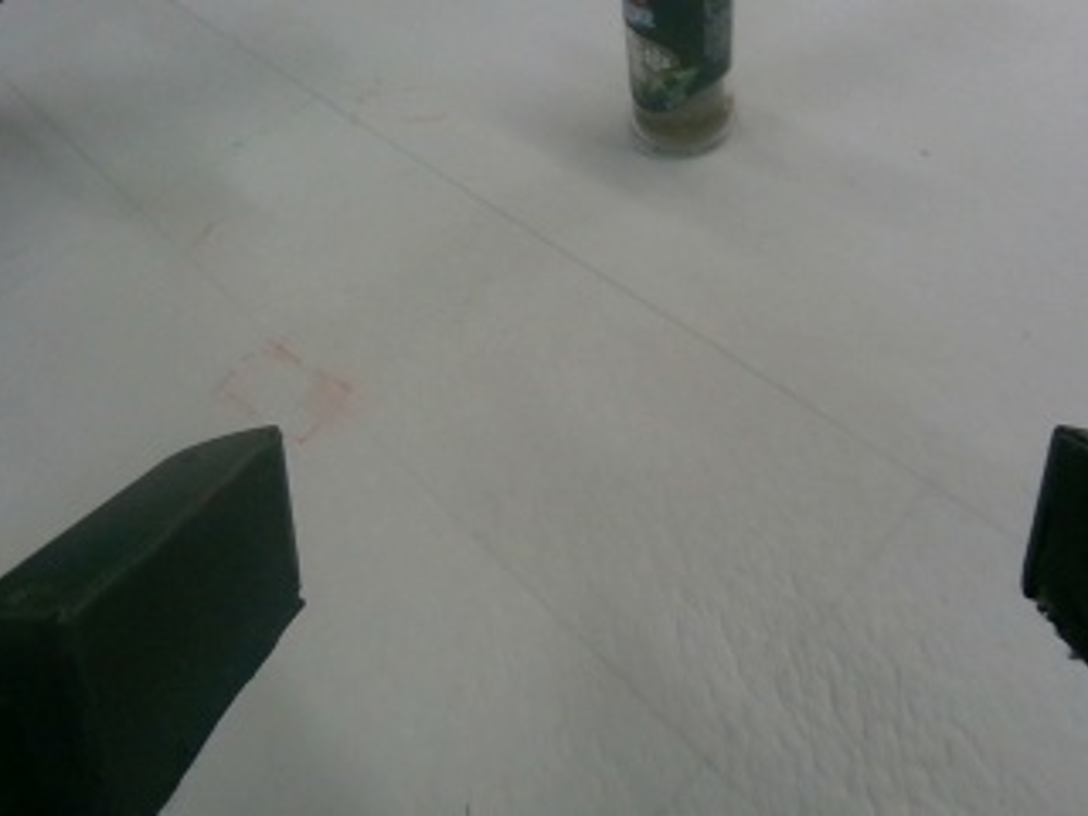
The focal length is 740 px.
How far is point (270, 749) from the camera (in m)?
0.182
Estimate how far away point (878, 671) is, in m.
0.175
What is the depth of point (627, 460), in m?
0.213
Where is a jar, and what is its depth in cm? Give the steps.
Position in the image: (681, 69)
Endpoints: (630, 78), (725, 78)
Apparent size = 725 - 630 = 95 px
Real size ≈ 3.3 cm
Distance from the camera = focal length * real size / apparent size = 740 * 3.3 / 95 = 25.7 cm
